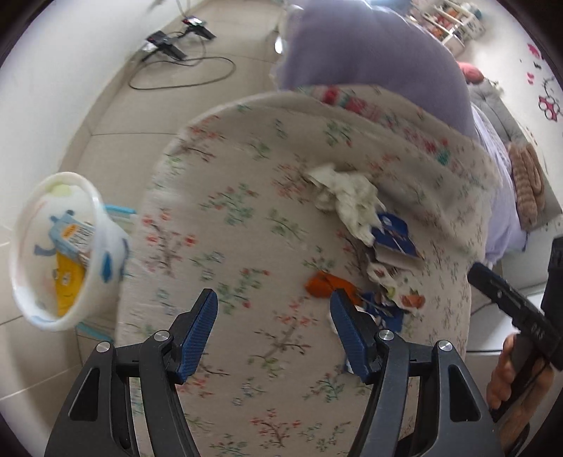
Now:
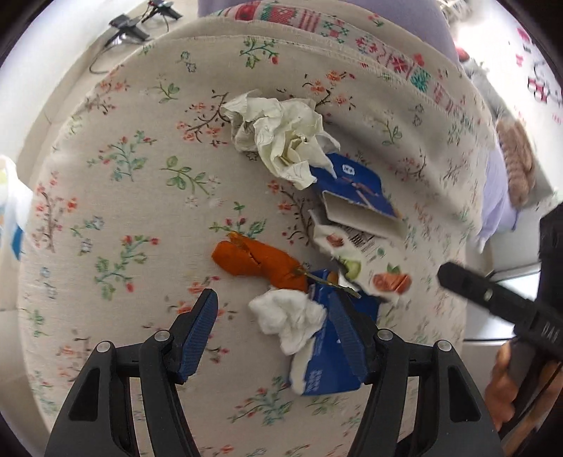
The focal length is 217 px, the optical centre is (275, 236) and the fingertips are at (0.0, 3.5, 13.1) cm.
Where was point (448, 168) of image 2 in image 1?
[457, 214]
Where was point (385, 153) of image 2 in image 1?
[412, 207]
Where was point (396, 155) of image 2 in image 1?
[420, 210]
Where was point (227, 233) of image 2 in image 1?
[314, 269]
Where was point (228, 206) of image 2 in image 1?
[313, 249]
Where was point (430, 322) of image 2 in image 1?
[438, 333]
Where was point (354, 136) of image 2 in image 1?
[392, 197]
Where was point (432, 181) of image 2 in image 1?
[444, 226]
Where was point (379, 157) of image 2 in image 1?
[407, 209]
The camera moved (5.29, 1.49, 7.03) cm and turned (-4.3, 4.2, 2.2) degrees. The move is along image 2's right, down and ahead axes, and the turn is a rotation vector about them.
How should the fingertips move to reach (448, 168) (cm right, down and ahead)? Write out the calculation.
Same point in image 1: (457, 214)
Lens distortion: too large to triangulate
Depth by eye ≈ 16.4 cm
Right of the camera ≈ 18.0 cm
Down from the camera ≈ -7.2 cm
From the fingertips = (right, down, depth) - fingertips = (18.0, -7.2, 16.4) - (0.0, 3.5, 13.1) = (18.0, -10.7, 3.3) cm
Between the fingers? no
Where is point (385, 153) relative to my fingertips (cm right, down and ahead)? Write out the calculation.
Same point in image 1: (412, 207)
Lens distortion: too large to triangulate
Depth by eye ≈ 15.3 cm
Right of the camera ≈ 9.1 cm
Down from the camera ≈ -6.9 cm
From the fingertips = (right, down, depth) - fingertips = (9.1, -6.9, 15.3) - (0.0, 3.5, 13.1) = (9.1, -10.4, 2.2) cm
Between the fingers? no
